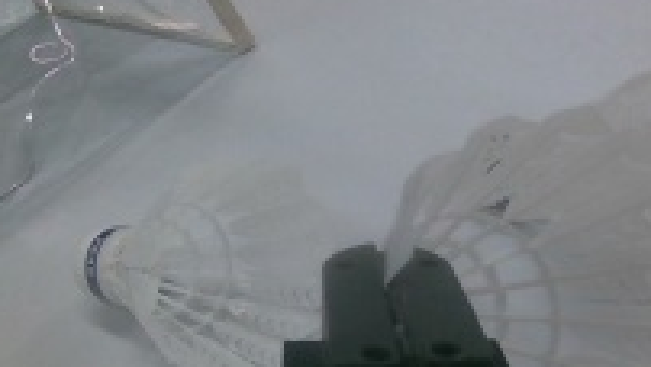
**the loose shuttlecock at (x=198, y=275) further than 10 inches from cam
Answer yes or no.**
no

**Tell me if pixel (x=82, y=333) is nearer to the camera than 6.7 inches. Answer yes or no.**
no

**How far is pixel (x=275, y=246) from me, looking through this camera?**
It's about 8.1 inches away.

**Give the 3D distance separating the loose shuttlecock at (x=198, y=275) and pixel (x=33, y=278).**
Somewhere around 3.4 inches.

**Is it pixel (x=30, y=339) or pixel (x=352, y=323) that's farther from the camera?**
Pixel (x=30, y=339) is the more distant one.

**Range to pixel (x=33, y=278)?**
Maybe 9.9 inches.

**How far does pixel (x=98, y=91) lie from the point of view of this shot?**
About 14.2 inches from the camera.

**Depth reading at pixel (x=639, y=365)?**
Close to 5.3 inches.

